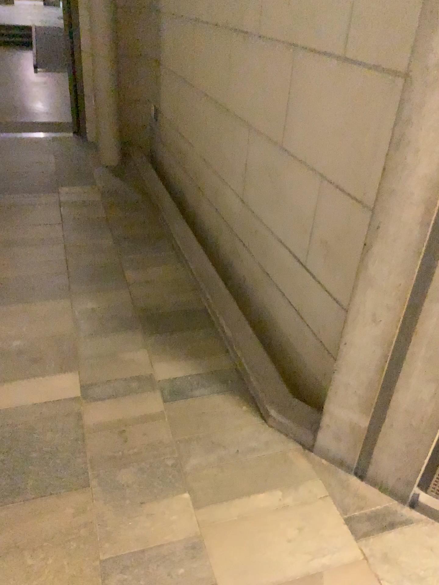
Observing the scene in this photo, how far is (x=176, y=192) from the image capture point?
408cm

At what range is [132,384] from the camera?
200 cm

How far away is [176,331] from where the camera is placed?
2.33 metres

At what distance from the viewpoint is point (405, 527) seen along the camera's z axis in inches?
60.2

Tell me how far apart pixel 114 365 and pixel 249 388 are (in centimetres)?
59

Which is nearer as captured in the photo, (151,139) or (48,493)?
(48,493)

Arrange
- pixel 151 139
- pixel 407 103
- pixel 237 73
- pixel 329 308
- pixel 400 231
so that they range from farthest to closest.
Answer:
pixel 151 139, pixel 237 73, pixel 329 308, pixel 400 231, pixel 407 103

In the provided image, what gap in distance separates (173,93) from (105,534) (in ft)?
10.8

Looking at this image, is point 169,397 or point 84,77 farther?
point 84,77

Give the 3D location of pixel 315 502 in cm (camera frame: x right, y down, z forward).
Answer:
(32, 71, 159)

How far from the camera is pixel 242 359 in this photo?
210 centimetres

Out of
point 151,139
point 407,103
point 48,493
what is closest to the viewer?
point 407,103

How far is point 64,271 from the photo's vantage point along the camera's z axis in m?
2.74

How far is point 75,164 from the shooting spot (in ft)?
14.4

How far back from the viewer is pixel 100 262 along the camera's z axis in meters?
2.85

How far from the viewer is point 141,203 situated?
3707 millimetres

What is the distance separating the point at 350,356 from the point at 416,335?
0.72 ft

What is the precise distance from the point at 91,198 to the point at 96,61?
57.0 inches

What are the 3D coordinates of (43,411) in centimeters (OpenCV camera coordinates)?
(-67, 48, 184)

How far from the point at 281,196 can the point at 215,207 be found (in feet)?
3.23

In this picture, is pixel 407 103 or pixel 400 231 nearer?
pixel 407 103

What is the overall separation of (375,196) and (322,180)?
510 mm

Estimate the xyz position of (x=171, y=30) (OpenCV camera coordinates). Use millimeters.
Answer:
(-365, -1990, 3758)
